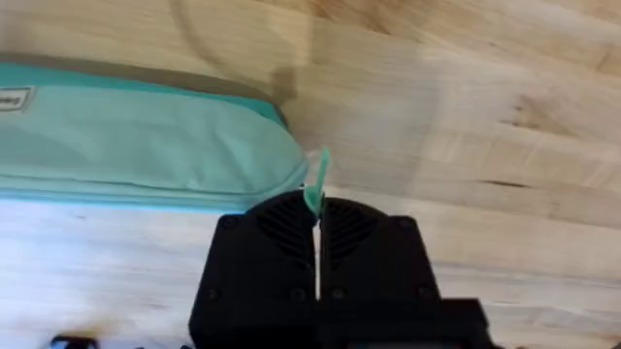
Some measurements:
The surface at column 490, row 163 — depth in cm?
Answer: 32.2 cm
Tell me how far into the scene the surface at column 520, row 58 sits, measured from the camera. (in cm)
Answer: 26.8 cm
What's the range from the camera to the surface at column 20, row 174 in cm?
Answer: 17.4 cm
